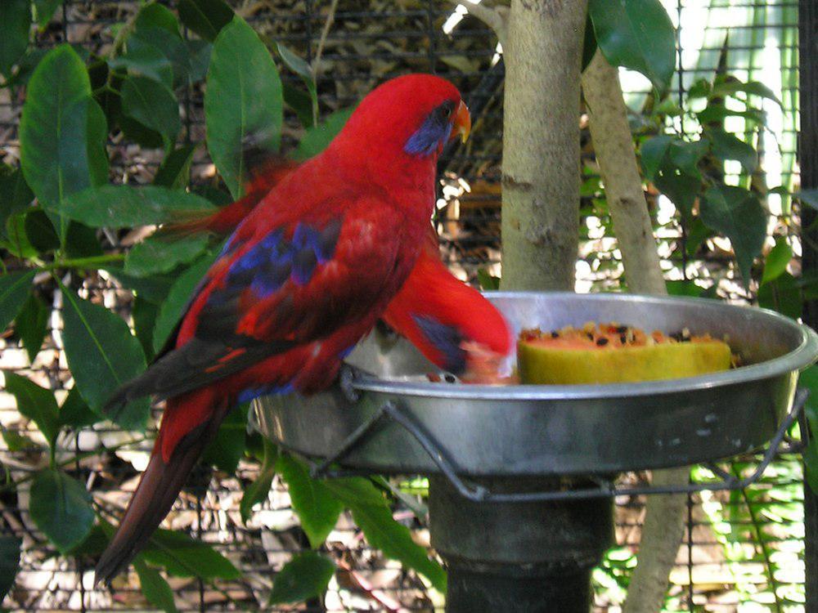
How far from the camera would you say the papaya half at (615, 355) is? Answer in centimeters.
78.2 cm

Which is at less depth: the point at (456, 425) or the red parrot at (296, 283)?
The point at (456, 425)

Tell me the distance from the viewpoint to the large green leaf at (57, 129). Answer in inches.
35.9 in

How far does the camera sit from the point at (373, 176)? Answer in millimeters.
893 mm

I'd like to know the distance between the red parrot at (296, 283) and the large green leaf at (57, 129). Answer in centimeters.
19.1 cm

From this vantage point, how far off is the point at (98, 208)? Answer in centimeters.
84.7 cm

